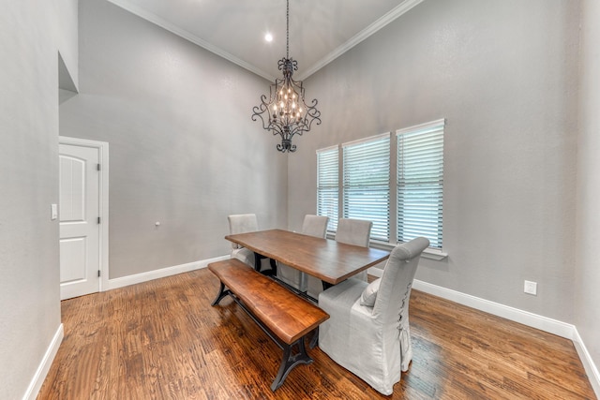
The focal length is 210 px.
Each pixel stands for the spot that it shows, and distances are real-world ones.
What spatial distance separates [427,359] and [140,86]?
15.6ft

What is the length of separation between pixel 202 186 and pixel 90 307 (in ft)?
6.95

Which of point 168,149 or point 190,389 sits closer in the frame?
point 190,389

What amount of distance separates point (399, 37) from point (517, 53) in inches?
58.0

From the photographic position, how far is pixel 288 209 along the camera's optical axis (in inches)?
199

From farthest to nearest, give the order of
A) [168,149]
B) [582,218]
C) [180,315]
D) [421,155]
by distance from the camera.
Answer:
1. [168,149]
2. [421,155]
3. [180,315]
4. [582,218]

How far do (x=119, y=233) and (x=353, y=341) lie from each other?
3.32 m

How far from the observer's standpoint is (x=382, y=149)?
330cm

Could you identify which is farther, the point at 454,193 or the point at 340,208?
the point at 340,208

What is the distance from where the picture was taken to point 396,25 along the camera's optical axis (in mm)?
3082

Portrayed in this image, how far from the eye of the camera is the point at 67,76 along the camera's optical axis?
91.2 inches

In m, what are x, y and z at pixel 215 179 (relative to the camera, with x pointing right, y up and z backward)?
(-1.59, 0.39, -3.91)

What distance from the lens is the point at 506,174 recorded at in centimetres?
223

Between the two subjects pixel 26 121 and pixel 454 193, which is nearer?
pixel 26 121

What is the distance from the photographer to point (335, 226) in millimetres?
4105

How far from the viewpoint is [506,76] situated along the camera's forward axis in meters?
2.22

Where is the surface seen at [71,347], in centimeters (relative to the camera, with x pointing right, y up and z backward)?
(-201, -129, -183)

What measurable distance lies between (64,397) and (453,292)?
3647mm

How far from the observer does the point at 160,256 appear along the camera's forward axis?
3.32 meters

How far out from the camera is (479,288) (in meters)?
2.39

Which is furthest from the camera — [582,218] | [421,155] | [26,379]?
[421,155]

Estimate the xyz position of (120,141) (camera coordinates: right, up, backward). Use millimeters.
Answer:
(-2539, 822, -2955)

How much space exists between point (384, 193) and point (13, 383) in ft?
12.4
